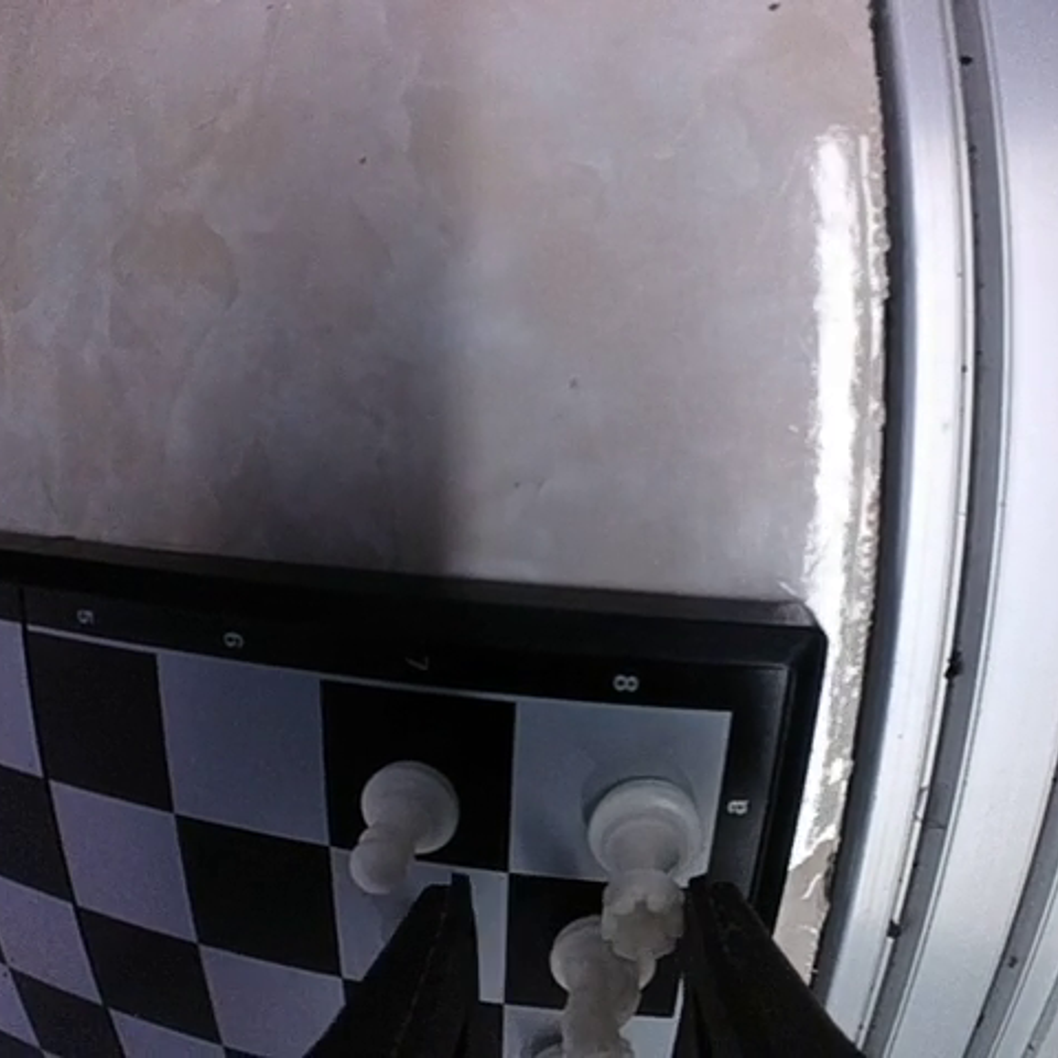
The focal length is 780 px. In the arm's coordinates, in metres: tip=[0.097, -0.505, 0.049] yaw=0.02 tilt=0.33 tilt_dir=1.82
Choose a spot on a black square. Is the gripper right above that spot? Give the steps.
Black square: pixel (261, 887)
Spot straight below the gripper: (586, 841)
Offset right in the image ≈ -0.060 m
Offset up in the image ≈ -0.018 m
Image right, in the arm's axes = (cos(yaw), sin(yaw)) = (cos(0.02), sin(0.02)) = (1.000, 0.020)
Image up, in the arm's axes = (-sin(yaw), cos(yaw)) = (-0.020, 1.000)
Move = offset right * image right + offset up * image up = -0.060 * (1.000, 0.020) + (-0.018) * (-0.020, 1.000) = (-0.060, -0.019) m
New position = tip + move = (0.097, -0.505) + (-0.060, -0.019) = (0.037, -0.524) m
Length of the move = sqrt((-0.060)^2 + (-0.019)^2) = 0.063 m
Lined up (within 0.02 m)? 0.063 >= 0.02, so no
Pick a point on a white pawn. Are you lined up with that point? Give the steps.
White pawn: pixel (406, 799)
Spot straight below the gripper: (586, 841)
Offset right in the image ≈ -0.027 m
Offset up in the image ≈ 0.008 m
Image right, in the arm's axes = (cos(yaw), sin(yaw)) = (cos(0.02), sin(0.02)) = (1.000, 0.020)
Image up, in the arm's axes = (-sin(yaw), cos(yaw)) = (-0.020, 1.000)
Move = offset right * image right + offset up * image up = -0.027 * (1.000, 0.020) + 0.008 * (-0.020, 1.000) = (-0.027, 0.007) m
New position = tip + move = (0.097, -0.505) + (-0.027, 0.007) = (0.070, -0.498) m
Length of the move = sqrt((-0.027)^2 + 0.007^2) = 0.028 m
Lined up (within 0.02 m)? 0.028 >= 0.02, so no
